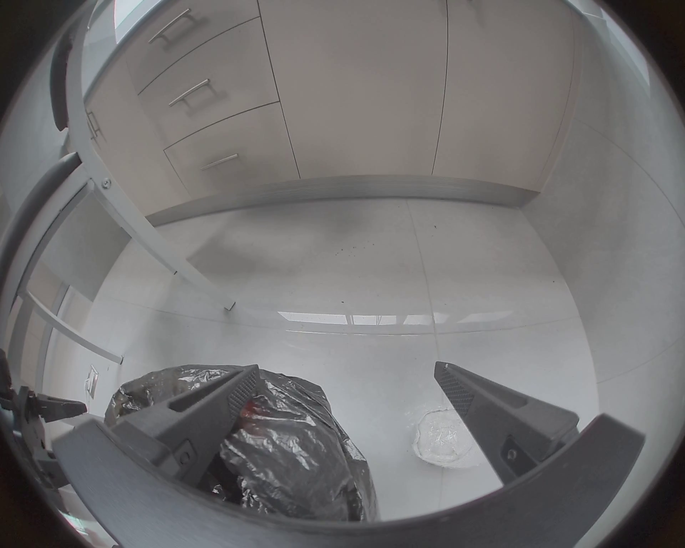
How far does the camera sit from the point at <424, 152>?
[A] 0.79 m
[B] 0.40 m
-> [B]
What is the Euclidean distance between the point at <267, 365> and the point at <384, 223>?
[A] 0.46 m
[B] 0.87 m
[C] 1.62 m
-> [A]
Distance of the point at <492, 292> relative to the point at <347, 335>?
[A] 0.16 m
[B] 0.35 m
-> [B]
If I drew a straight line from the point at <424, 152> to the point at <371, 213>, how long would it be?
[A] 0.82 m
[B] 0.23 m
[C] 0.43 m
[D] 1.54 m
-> [B]
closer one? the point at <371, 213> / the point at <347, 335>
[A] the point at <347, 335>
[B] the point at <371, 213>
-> [A]
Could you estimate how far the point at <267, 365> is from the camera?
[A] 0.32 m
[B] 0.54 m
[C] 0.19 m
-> [A]
